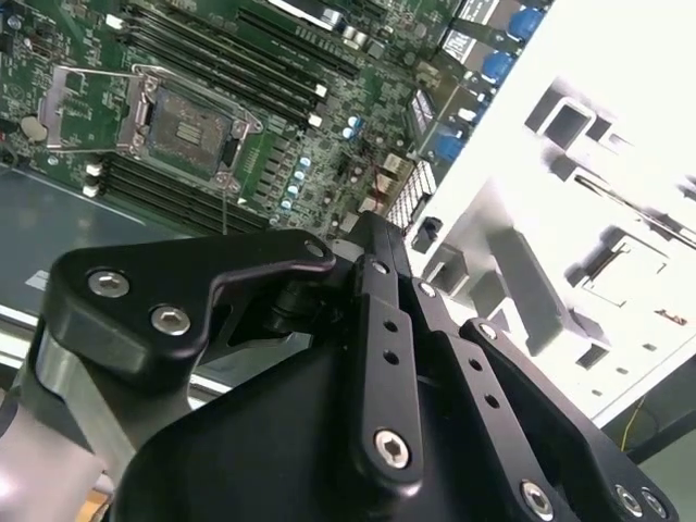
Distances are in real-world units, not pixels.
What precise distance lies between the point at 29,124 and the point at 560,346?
42.2 cm

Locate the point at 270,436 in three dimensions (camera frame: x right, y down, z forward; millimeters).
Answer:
(-12, 27, 66)

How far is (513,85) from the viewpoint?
170 mm

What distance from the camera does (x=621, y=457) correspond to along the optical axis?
3.51 inches

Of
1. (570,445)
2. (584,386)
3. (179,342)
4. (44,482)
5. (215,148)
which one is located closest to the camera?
(179,342)

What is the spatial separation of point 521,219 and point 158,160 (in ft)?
1.024

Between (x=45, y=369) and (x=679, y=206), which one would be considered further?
(x=679, y=206)

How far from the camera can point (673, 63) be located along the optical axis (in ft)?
1.016

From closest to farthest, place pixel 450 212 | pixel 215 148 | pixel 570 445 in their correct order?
1. pixel 570 445
2. pixel 450 212
3. pixel 215 148

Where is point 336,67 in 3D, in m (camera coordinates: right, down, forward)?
(-0.007, -0.136, 0.307)

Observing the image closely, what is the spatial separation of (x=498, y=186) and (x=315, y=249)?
29.0 cm

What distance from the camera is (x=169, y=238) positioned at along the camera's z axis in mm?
376

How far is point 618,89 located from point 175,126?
33.9 cm

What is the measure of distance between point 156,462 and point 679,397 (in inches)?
82.29

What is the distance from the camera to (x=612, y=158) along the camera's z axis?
34.5 centimetres

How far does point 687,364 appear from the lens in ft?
5.000

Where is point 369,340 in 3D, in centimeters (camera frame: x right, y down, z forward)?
(0.5, 1.7, 8.6)

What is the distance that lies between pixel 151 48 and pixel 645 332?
1.717 ft

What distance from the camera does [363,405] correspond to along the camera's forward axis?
70 mm

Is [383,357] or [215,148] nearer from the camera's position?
[383,357]

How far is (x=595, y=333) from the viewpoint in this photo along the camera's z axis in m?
0.405

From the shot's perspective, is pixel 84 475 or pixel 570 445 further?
pixel 84 475

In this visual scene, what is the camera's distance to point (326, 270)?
0.112 metres
